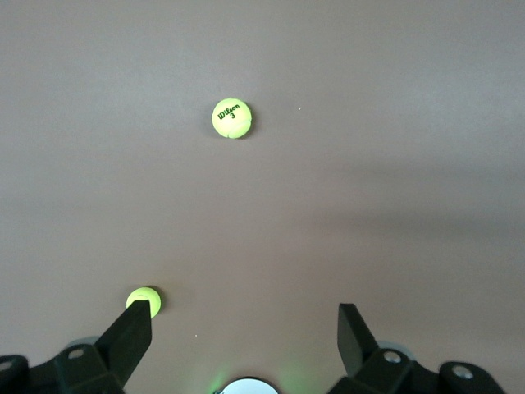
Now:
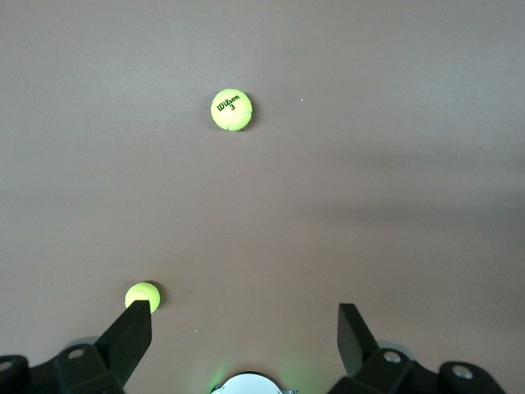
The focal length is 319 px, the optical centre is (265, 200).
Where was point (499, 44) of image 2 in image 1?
[486, 56]
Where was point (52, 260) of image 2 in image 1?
[54, 265]
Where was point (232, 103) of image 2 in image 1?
[232, 112]
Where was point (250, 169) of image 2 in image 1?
[250, 175]
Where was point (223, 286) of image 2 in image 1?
[223, 290]
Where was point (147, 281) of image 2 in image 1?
[148, 285]
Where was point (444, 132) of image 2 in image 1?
[436, 140]
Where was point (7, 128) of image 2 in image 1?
[14, 136]
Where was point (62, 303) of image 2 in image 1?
[64, 308]
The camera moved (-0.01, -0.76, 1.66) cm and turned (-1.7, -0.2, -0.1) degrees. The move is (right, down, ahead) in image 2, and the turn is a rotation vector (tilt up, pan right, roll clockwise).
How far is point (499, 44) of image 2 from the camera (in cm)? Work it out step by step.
Match in image 1: (486, 56)
Lens distortion: small
With the camera's turn undone = (486, 56) rotated by (1.7, 0.2, 0.1) degrees = (491, 44)
Disparity in x = 491 − 499 = -8 px, too small to triangulate
Depth by eye ≈ 52.5 cm
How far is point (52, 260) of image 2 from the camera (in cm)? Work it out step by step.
Match in image 1: (54, 265)
Lens distortion: small
With the camera's turn undone = (54, 265) rotated by (1.7, 0.2, 0.1) degrees = (57, 255)
Disparity in x = 57 − 52 = 5 px, too small to triangulate
Depth by eye ≈ 67.1 cm
